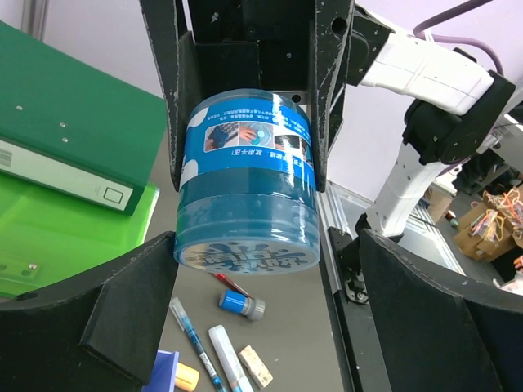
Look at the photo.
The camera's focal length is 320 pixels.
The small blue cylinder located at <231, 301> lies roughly 0.347 m from the fingertips.
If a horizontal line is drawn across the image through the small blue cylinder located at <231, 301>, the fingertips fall above it.
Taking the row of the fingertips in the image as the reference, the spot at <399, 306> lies below it.
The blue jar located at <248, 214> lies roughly 0.036 m from the fingertips.
